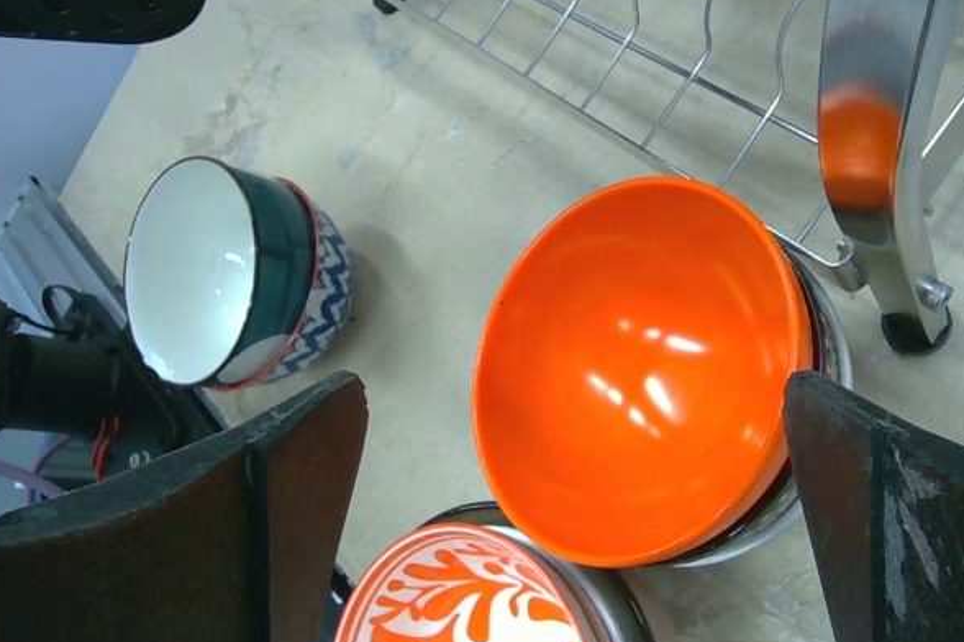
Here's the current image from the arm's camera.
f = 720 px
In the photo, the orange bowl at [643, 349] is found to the right of the gripper.
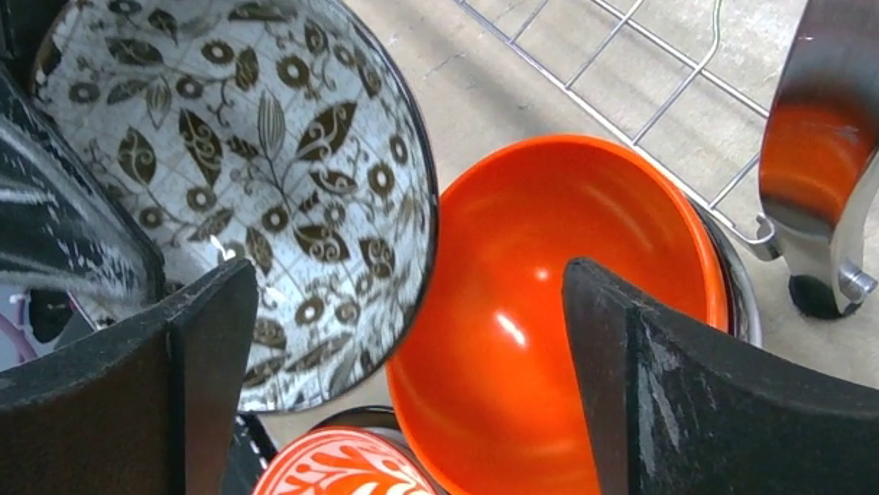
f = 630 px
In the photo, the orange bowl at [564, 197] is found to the right of the gripper.
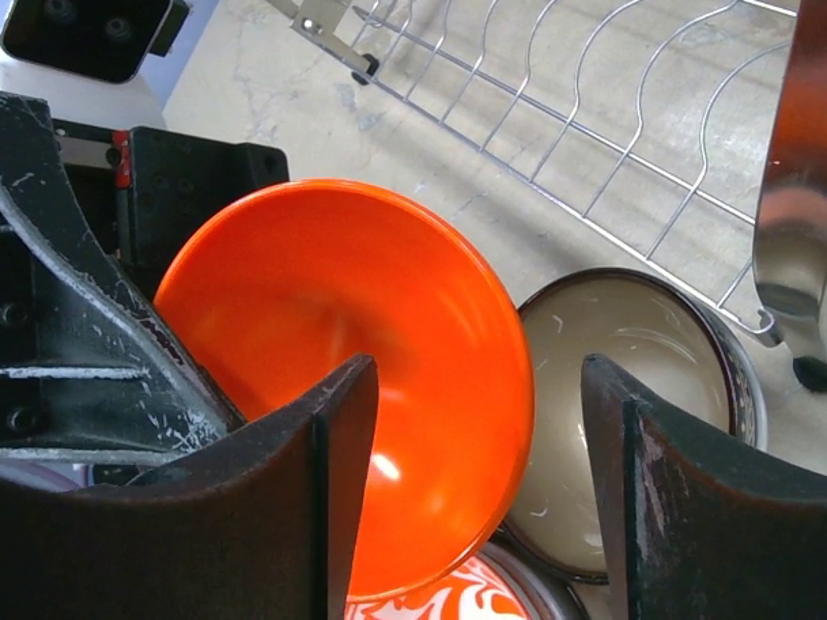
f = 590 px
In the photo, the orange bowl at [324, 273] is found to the left of the gripper.
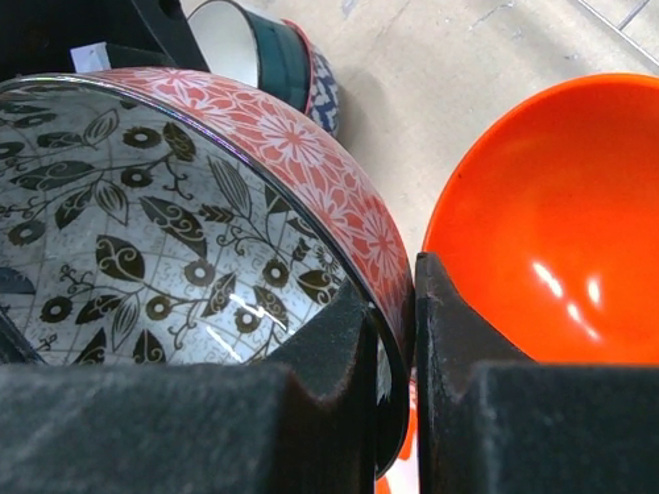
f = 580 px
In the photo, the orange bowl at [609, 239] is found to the right of the gripper.
